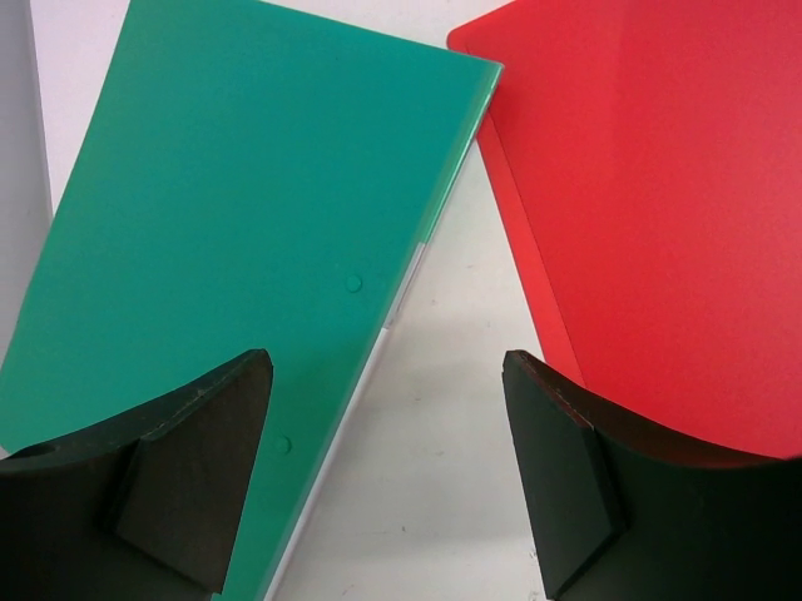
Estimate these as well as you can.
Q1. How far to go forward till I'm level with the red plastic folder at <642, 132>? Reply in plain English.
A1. In the gripper's forward direction, the gap from the tips to the red plastic folder at <642, 132> measures 0.106 metres.

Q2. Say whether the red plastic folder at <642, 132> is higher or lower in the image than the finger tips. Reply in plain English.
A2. In the image, the red plastic folder at <642, 132> appears higher than the finger tips.

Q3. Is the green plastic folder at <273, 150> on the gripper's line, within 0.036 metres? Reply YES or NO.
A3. NO.

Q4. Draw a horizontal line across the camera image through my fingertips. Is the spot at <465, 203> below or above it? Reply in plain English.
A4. The spot at <465, 203> appears above the fingertips in the camera image.

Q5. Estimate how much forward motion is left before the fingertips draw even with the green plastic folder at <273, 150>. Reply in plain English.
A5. Only counting the approach direction, the green plastic folder at <273, 150> is forward of the fingertip plane by 0.134 metres.

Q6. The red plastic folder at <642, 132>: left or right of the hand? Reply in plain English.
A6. From the hand's current position, the red plastic folder at <642, 132> is to the right.

